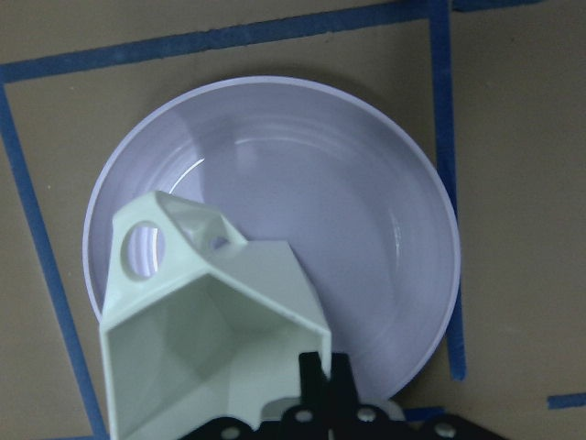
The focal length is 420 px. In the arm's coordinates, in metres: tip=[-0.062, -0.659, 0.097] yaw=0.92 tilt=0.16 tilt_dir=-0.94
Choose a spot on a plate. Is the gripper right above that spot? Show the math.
Plate: pixel (306, 167)
Going straight down, the gripper lands at: (323, 281)
Offset right in the picture ≈ -0.009 m
Offset up in the picture ≈ 0.067 m
Picture right, in the arm's axes = (cos(yaw), sin(yaw)) = (cos(0.92), sin(0.92)) = (0.606, 0.796)
Picture up, in the arm's axes = (-sin(yaw), cos(yaw)) = (-0.796, 0.606)
Move = offset right · picture right + offset up · picture up = -0.009 · (0.606, 0.796) + 0.067 · (-0.796, 0.606) = (-0.059, 0.033) m
Target = tip + move = (-0.062, -0.659) + (-0.059, 0.033) = (-0.121, -0.626) m
Distance to move = √((-0.059)² + 0.033²) = 0.068 m
Lined up (within 0.02 m)? 0.068 ≥ 0.02, so no
